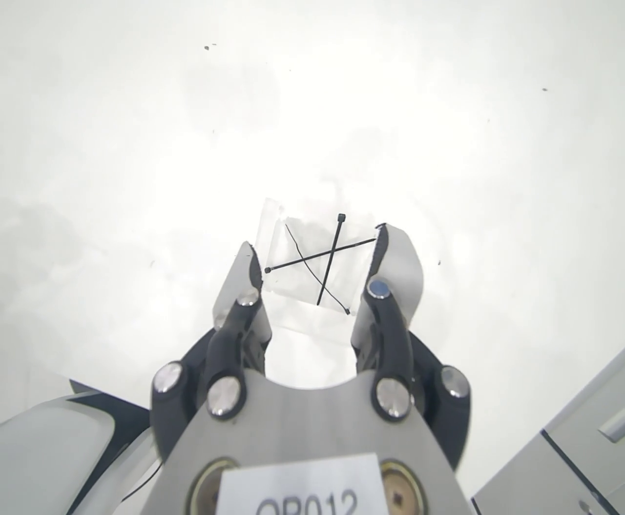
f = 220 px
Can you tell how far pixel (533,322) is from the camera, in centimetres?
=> About 20.0 centimeters.
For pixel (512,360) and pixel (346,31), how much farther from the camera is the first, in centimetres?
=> About 6.4 centimeters.
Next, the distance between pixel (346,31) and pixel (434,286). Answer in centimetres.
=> About 20.7 centimeters.
